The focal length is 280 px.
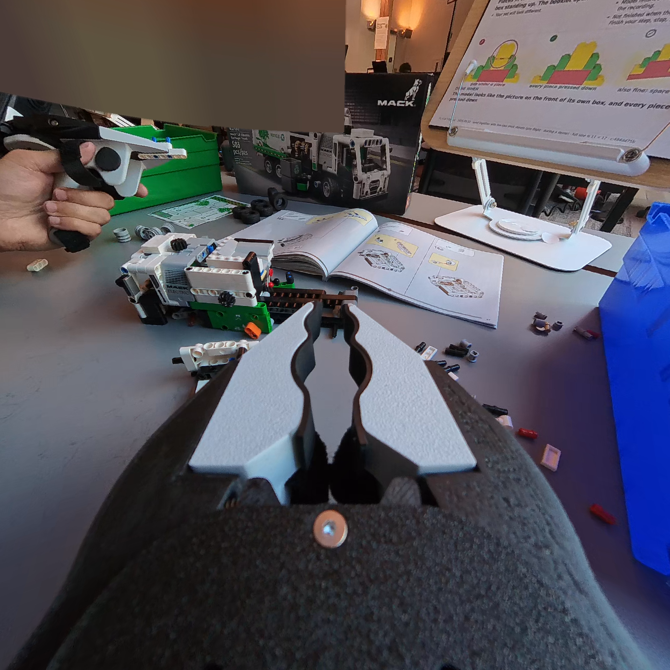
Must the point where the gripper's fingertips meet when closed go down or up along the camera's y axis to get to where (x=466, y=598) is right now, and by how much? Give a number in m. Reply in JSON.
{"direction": "down", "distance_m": 0.054}

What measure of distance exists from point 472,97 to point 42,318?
56.5cm

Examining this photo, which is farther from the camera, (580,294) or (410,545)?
(580,294)

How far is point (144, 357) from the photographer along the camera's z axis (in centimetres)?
24.2

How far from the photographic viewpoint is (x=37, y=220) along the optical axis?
31.5 cm

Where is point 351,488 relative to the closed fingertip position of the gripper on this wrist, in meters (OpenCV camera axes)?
(0.011, 0.104, 0.011)

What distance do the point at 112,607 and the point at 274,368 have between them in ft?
0.196

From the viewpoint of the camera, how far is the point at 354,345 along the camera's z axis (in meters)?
0.103

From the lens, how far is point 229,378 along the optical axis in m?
0.087

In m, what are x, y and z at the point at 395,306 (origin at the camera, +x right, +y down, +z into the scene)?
(0.065, -0.030, 0.303)

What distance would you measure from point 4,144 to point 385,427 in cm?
48.0

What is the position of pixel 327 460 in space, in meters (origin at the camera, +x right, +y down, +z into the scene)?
(-0.005, 0.079, 0.176)

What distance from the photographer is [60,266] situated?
1.171ft

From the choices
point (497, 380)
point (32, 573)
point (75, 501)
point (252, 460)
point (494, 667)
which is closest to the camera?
point (494, 667)

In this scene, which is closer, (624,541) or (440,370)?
(440,370)

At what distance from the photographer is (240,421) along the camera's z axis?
7.4cm

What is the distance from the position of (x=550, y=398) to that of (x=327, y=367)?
0.574 ft

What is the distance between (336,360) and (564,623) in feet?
0.677

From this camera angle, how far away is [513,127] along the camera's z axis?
0.339m

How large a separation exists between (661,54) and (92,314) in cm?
60.5

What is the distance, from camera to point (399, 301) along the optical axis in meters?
0.312

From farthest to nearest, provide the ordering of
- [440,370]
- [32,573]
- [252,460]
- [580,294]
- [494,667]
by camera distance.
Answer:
[580,294]
[32,573]
[440,370]
[252,460]
[494,667]

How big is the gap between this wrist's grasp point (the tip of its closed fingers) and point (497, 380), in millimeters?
162

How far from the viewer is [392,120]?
433 mm

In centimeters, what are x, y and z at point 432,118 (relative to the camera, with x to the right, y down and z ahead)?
(14.0, -31.0, 40.3)

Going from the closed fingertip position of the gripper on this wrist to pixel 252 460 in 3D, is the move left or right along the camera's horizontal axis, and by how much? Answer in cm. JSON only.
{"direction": "left", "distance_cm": 1.8}

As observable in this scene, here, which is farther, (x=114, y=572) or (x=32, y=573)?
(x=32, y=573)
